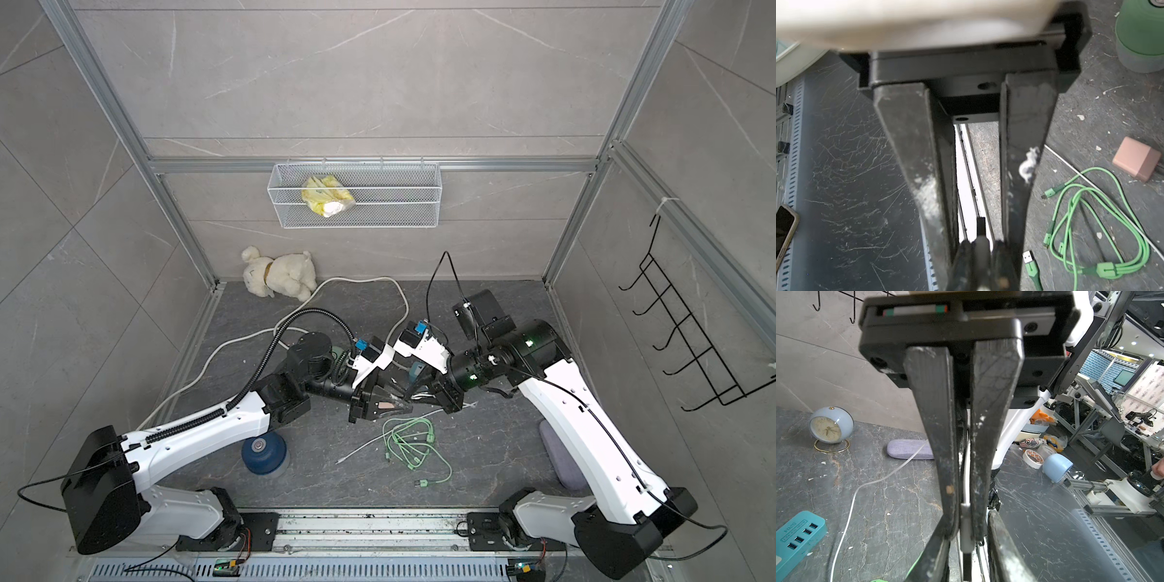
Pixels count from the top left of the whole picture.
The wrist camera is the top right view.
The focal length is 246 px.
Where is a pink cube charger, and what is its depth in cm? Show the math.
Location: (1137, 162)
Endpoints: (1129, 173), (1144, 144)
Size in the image = sqrt((1144 - 1129)^2 + (173 - 144)^2) = 33 px
Real size ≈ 4.2 cm
Depth = focal length * real size / size in the image = 246 * 4.2 / 33 = 31.3 cm
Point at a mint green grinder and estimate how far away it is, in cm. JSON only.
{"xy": [1158, 16], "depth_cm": 28.5}
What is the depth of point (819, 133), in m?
0.630
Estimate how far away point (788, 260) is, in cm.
54.9
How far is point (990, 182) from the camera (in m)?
0.421
